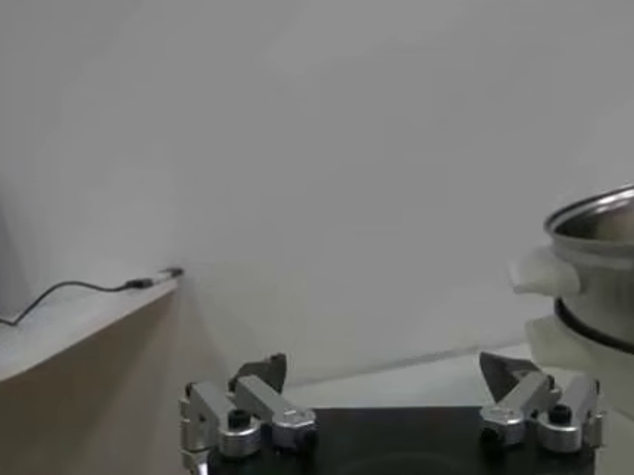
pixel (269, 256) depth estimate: 0.73 m
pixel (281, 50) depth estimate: 0.68 m
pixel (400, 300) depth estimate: 0.71 m
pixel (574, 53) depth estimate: 0.61 m
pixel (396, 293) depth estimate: 0.71 m
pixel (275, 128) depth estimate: 0.70 m
